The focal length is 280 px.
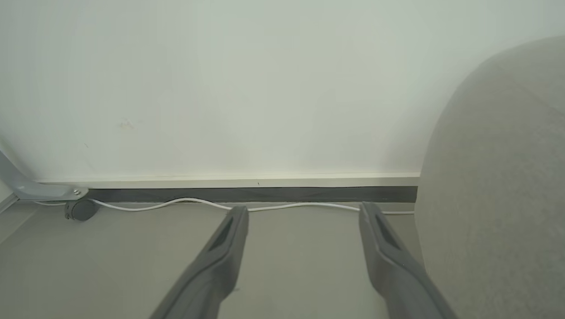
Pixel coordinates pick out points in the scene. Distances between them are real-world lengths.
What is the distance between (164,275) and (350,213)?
0.390 meters

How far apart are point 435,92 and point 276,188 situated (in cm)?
36.6

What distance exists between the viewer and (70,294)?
0.508 meters

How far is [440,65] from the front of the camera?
0.423 meters

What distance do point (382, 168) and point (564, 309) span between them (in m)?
0.453

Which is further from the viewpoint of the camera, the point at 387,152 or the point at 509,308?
the point at 387,152

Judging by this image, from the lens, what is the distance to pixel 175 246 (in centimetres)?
57.2

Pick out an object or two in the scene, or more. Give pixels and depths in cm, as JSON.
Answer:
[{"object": "large light grey fabric sofa", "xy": [545, 216], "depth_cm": 13.8}]

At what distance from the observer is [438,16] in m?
0.386

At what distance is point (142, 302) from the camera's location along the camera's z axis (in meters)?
0.469

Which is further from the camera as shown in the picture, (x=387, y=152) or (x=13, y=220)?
(x=13, y=220)

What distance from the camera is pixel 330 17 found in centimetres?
41.5

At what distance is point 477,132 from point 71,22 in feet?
2.025

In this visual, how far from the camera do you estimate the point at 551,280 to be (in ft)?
0.402

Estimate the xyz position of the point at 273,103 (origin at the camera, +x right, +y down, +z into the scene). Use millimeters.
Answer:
(-17, -100, 512)

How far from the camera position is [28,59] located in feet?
1.781

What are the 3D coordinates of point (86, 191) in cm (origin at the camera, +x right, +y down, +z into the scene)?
(-48.9, 8.0, 69.8)

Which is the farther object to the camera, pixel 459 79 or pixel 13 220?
pixel 13 220
